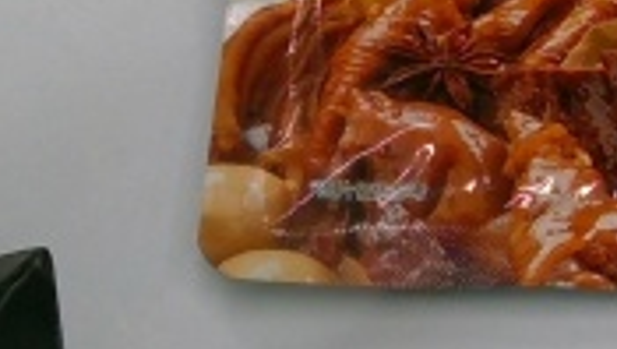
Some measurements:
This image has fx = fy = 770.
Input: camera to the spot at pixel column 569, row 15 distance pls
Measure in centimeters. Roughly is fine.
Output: 20
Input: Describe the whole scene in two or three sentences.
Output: A glossy package printed with a picture of brown, saucy food, pale rounded pieces and a star anise lies on a plain light grey surface. Only part of it is in view, running off the top and right of the photo. A dark object pokes in at the lower left corner.
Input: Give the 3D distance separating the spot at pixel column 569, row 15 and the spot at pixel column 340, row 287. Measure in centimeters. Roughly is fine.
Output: 9
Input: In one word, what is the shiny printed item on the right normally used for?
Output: Packaging
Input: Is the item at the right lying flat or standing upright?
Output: Lying flat
